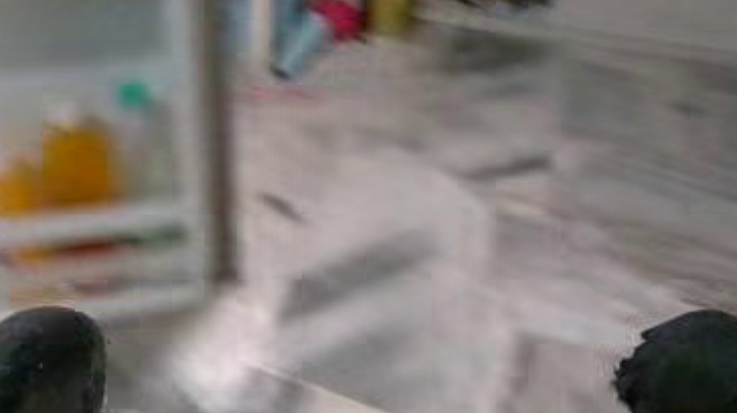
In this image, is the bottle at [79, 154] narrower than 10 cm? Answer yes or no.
Yes.
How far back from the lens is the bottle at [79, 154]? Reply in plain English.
In camera coordinates, the bottle at [79, 154] has a depth of 80.5 cm.
